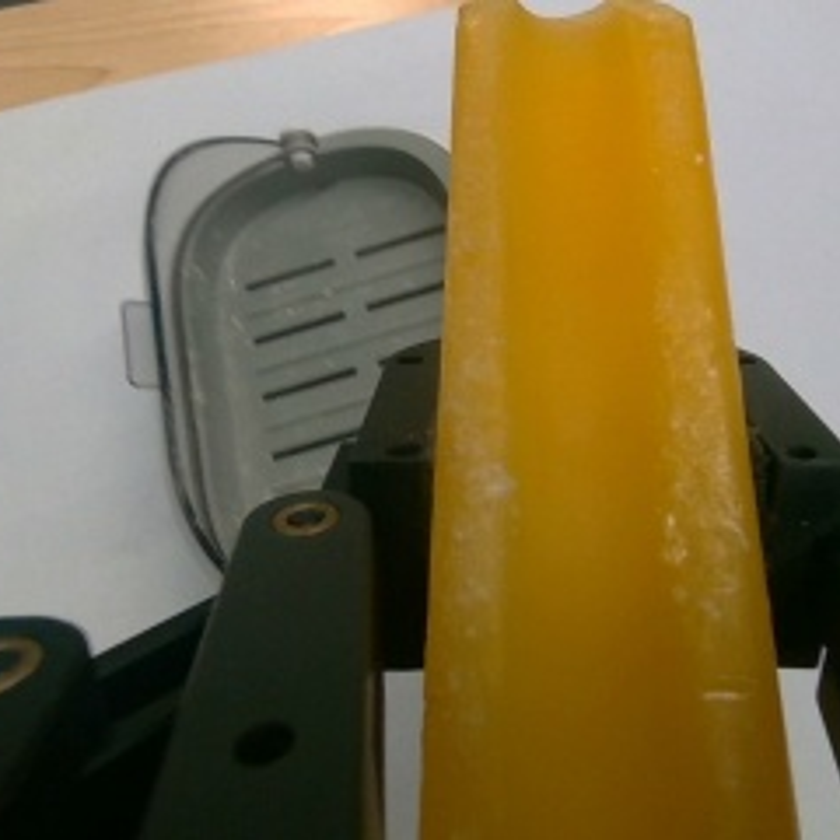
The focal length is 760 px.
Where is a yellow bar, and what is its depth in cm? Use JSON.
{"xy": [600, 726], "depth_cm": 6.7}
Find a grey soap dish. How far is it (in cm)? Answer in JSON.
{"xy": [292, 218], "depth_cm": 21.0}
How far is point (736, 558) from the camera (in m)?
0.073
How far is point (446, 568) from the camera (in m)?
0.073
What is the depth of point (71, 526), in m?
0.204
